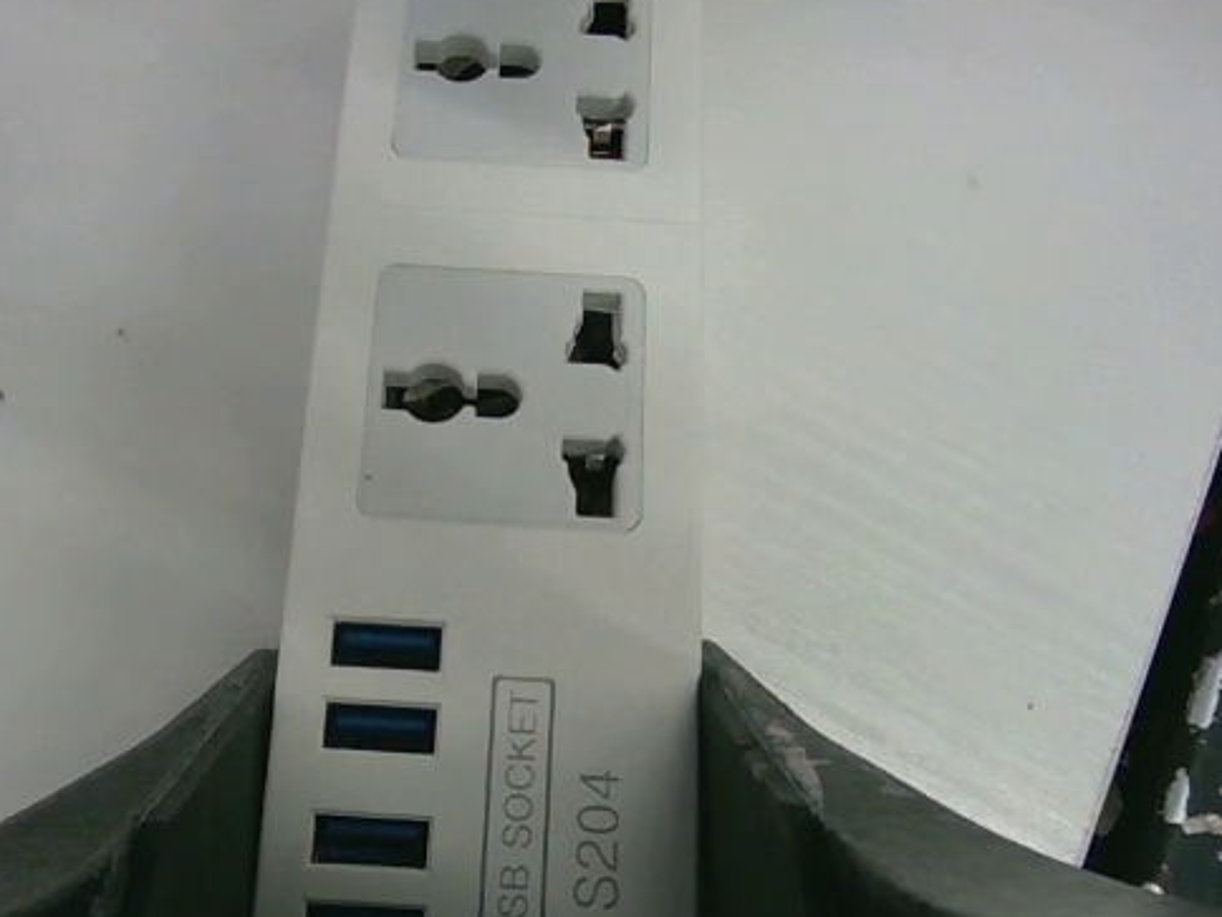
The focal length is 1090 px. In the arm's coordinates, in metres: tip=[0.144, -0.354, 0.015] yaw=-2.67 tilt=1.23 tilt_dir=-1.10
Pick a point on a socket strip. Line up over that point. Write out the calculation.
Socket strip: at (498, 503)
Spot straight below the gripper: (485, 668)
Error right in the image ≈ 0.001 m
Error up in the image ≈ 0.014 m
Image right, in the arm's axes = (cos(yaw), sin(yaw)) = (cos(-2.67), sin(-2.67)) = (-0.891, -0.454)
Image up, in the arm's axes = (-sin(yaw), cos(yaw)) = (0.454, -0.891)
Move = error right × image right + error up × image up = 0.001 × (-0.891, -0.454) + 0.014 × (0.454, -0.891) = (0.005, -0.013) m
Target = tip + move = (0.144, -0.354) + (0.005, -0.013) = (0.149, -0.367) m
Length of the move = √(0.005² + (-0.013)²) = 0.014 m
Already lined up (within 0.02 m)? 0.014 < 0.02, so yes
